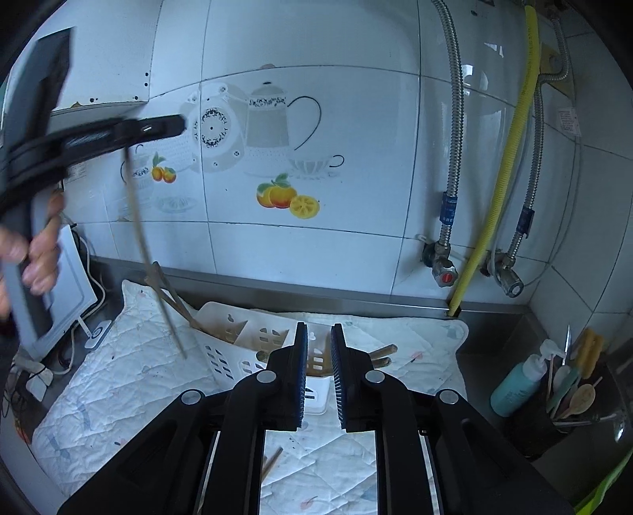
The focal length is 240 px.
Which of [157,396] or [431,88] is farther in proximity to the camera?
[157,396]

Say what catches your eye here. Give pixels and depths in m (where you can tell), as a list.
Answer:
- white slotted utensil holder [241,341]
- quilted mat [131,380]: 0.322 m
- teal bottle [518,386]
- chopstick [154,269]: 0.240 m

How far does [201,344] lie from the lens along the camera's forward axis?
0.981 feet

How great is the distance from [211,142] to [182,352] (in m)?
0.384

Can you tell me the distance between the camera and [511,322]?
368 millimetres

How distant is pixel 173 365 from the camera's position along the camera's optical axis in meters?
0.374

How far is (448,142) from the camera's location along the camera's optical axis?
271 mm

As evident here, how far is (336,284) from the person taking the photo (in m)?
0.420

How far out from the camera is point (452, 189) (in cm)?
27.1

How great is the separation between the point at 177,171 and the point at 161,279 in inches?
8.66

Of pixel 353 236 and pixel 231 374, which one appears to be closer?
pixel 231 374

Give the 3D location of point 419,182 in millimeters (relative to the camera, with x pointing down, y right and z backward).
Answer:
(-124, 147, -310)

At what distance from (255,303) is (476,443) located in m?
0.426

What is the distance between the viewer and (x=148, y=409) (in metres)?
0.286

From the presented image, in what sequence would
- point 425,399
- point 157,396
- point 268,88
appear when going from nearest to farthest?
1. point 425,399
2. point 268,88
3. point 157,396

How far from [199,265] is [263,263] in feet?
0.469

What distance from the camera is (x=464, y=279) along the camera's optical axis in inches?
13.94

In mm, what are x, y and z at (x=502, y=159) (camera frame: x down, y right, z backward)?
(-141, 239, -219)
